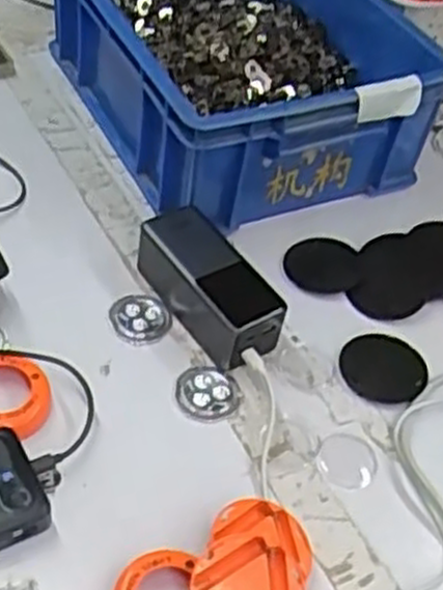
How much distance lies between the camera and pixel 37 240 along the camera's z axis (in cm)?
71.3

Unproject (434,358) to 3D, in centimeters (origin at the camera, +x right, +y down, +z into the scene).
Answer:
(16.7, 5.0, 66.5)

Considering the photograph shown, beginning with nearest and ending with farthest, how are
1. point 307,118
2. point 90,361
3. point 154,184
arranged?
1. point 90,361
2. point 307,118
3. point 154,184

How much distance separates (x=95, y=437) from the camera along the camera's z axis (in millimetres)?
576

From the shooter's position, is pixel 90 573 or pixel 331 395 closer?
pixel 90 573

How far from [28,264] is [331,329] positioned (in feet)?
0.831

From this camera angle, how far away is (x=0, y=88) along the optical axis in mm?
851

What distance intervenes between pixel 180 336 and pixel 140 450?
11.1cm

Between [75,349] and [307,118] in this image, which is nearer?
[75,349]

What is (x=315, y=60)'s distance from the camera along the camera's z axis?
84.5 cm

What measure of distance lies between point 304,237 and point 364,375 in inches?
6.24

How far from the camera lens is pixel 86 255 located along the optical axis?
0.695m

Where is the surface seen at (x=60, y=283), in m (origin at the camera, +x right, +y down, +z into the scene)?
(-0.129, -0.009, 0.665)

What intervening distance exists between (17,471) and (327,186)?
1.319 ft

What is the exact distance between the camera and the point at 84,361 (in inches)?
24.37

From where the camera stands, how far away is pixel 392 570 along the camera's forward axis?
0.536 meters

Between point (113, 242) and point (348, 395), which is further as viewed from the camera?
point (113, 242)

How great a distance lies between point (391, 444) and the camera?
0.605 meters

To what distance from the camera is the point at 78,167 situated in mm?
782

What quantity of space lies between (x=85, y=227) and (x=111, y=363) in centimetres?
15.3

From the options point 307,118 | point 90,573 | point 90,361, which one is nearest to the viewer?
point 90,573

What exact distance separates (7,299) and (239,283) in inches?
7.14

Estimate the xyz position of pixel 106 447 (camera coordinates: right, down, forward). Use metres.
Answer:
(-0.080, 0.107, 0.576)
